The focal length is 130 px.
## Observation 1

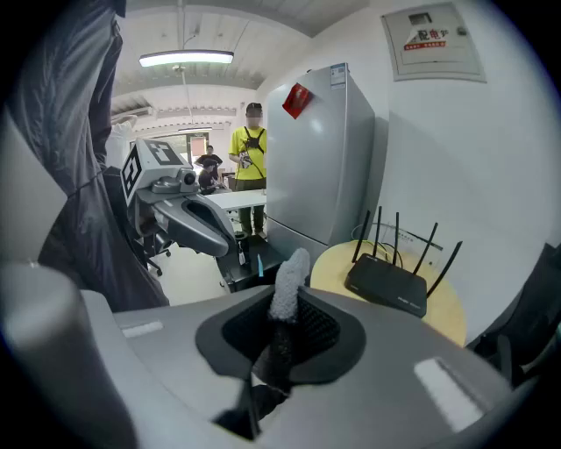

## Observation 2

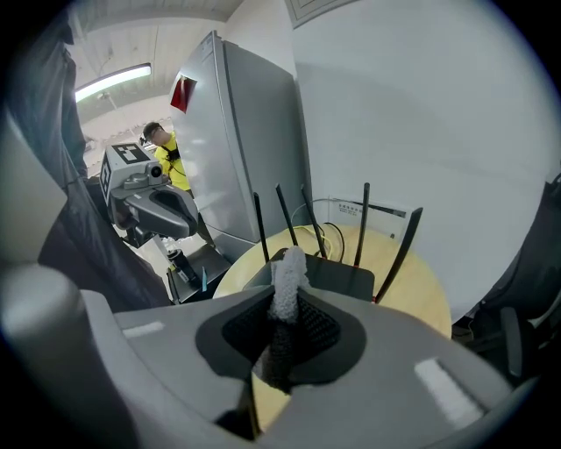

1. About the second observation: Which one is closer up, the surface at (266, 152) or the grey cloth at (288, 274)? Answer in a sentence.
It's the grey cloth at (288, 274).
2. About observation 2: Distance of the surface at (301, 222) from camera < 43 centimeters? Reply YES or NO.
NO
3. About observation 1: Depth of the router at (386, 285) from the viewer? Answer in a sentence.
It's 29.9 centimeters away.
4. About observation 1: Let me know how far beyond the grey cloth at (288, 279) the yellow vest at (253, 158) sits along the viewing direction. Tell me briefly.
About 131.3 centimeters.
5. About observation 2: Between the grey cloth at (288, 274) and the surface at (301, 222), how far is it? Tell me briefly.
About 78.7 centimeters apart.
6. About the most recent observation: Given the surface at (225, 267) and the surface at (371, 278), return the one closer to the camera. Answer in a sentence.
It's the surface at (371, 278).
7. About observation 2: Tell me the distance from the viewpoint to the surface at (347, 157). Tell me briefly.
Roughly 42.6 centimeters from the viewpoint.
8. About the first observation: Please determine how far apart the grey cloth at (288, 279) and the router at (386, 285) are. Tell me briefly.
About 38.0 centimeters.
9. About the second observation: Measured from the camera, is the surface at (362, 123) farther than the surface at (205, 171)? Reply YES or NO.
NO
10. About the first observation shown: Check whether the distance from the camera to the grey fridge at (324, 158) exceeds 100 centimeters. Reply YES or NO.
NO
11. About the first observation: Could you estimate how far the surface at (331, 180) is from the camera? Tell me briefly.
Looks like 53.1 centimeters.
